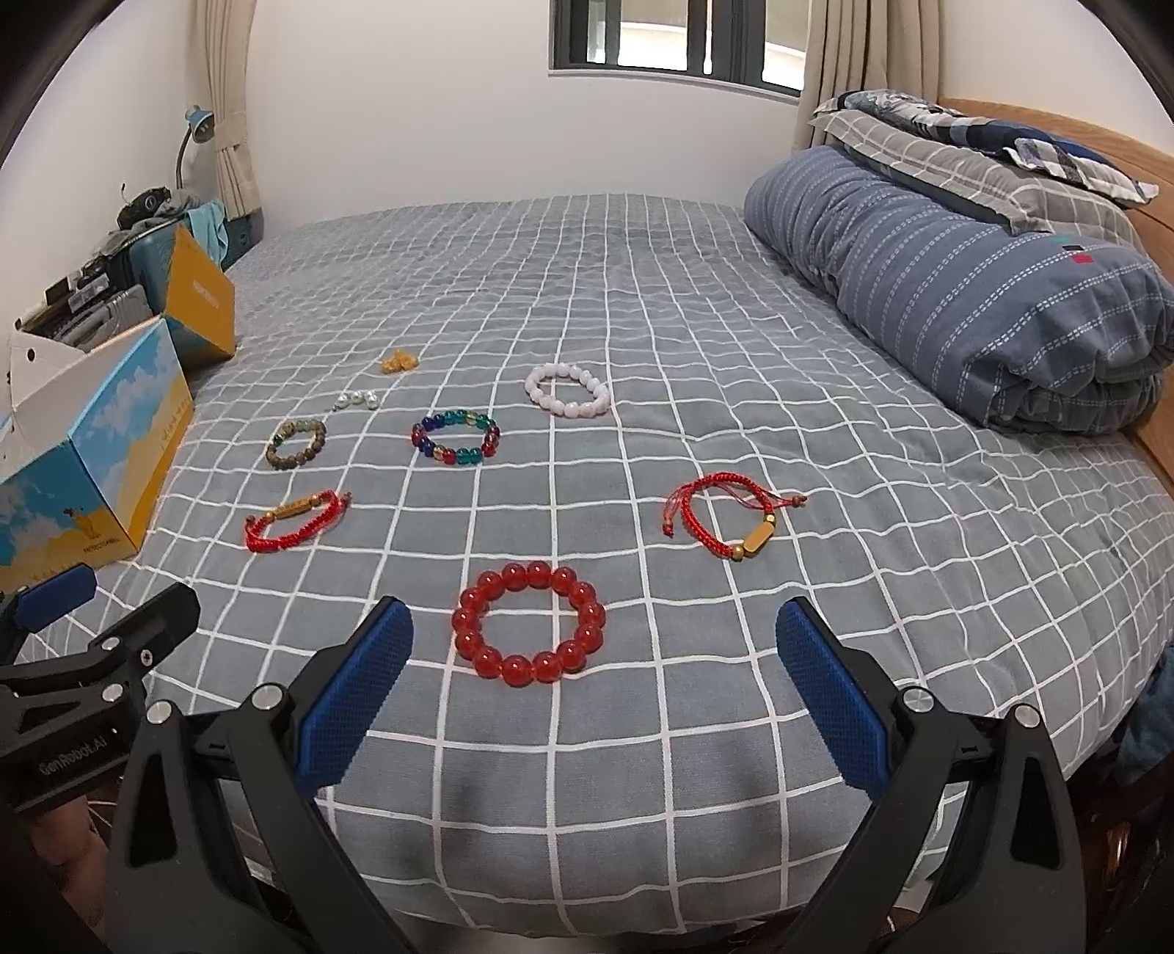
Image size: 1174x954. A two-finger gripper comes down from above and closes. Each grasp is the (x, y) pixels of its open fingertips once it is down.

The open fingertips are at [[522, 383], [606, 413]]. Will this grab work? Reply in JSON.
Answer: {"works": false, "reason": "blocked"}

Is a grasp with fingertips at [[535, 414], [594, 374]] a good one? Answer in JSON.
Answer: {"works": true}

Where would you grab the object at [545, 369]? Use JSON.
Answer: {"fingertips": [[535, 414], [597, 374]]}

